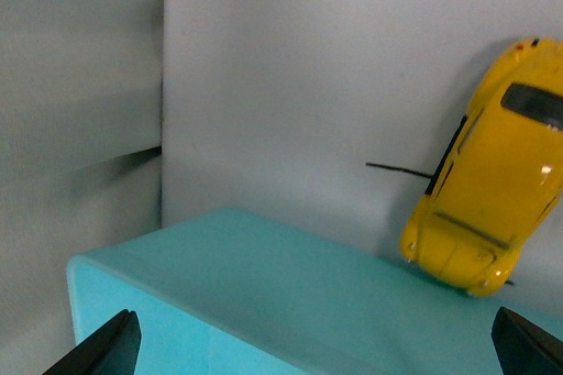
Input: Which direction, right or left, do you sweep the toy near (544, 105) to get it closer to the gripper, as the camera sees it?
Options: right | left
Output: left
Input: Which way should the toy near (544, 105) slide to reach the nearer side edge of the photo, left or right?
Options: right | left
Output: right
